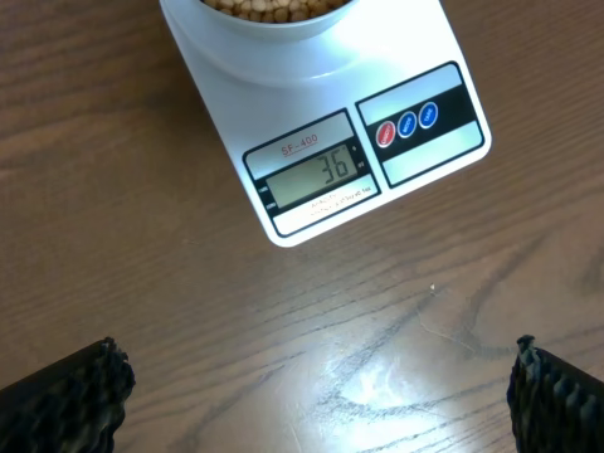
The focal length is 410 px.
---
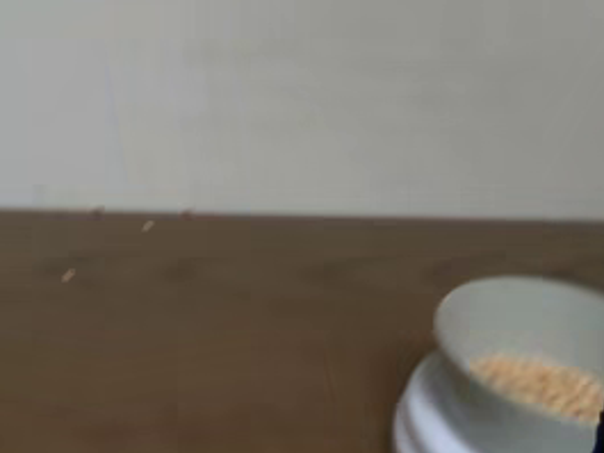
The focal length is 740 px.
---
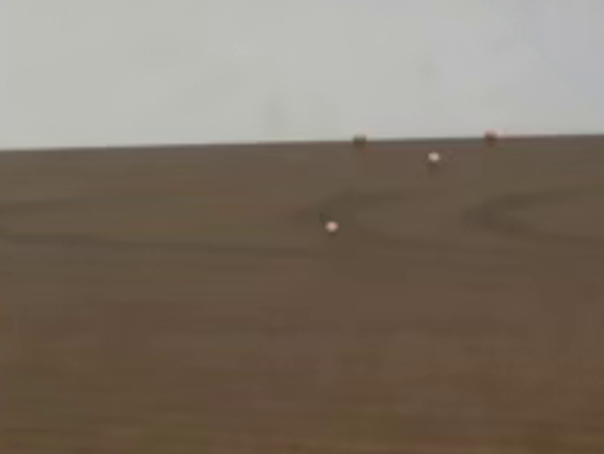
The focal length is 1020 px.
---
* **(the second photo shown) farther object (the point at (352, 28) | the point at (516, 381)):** The point at (352, 28).
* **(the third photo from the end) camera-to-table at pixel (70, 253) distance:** 25.6 cm.
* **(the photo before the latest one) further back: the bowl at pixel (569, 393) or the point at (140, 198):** The point at (140, 198).
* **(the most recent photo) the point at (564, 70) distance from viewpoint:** 58.9 cm.
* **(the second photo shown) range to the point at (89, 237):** 57.5 cm.
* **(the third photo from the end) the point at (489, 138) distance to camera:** 24.7 cm.
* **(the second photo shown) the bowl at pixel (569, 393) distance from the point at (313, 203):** 31.4 cm.
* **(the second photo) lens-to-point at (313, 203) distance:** 65.6 cm.
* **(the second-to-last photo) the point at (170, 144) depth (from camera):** 60.6 cm.
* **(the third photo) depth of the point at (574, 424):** 37.6 cm.
